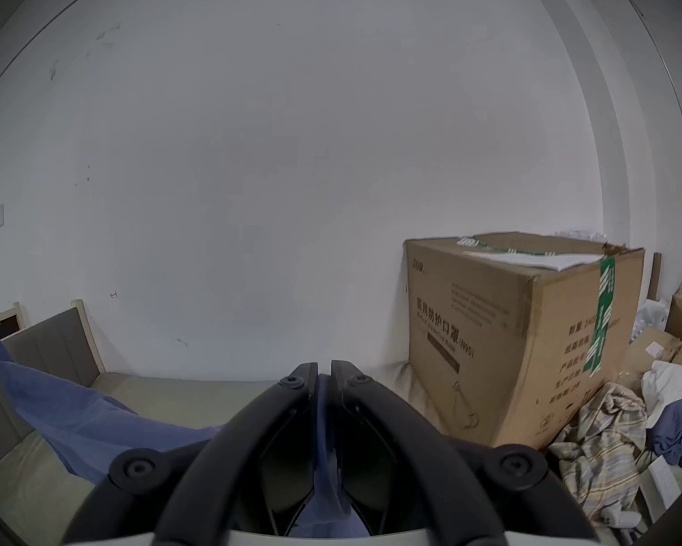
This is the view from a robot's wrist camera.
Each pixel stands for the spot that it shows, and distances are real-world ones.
- pixel [544, 268] to pixel [433, 276] dist: 36.1 centimeters
- pixel [433, 276] depth estimate: 69.8 centimeters
- larger camera distance pixel [544, 268] or pixel [481, 289]: Pixel [481, 289]
- depth order pixel [232, 372] vs pixel [522, 301] - farther: Pixel [232, 372]
- pixel [420, 228] z distance from camera: 89.3 centimeters
- lens-to-pixel [135, 281] distance: 84.4 centimeters
